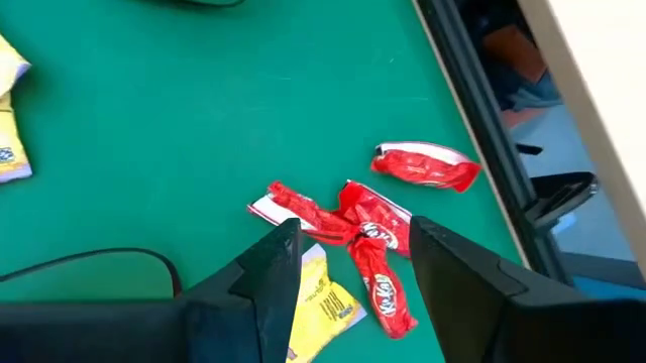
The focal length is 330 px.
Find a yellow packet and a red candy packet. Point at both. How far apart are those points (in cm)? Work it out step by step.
Yellow packet: at (330, 312), depth ≈ 24.7 cm
Red candy packet: at (427, 164), depth ≈ 26.8 cm
Gap across the image ≈ 13.8 cm
Depth gap = 26.8 - 24.7 = 2.1 cm
Straight-line distance = √(gap across the image² + depth gap²) = √(13.8² + 2.1²) = 14.0 cm
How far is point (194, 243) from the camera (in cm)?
24.6
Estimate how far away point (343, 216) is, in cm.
25.8
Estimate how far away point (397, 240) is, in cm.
25.9
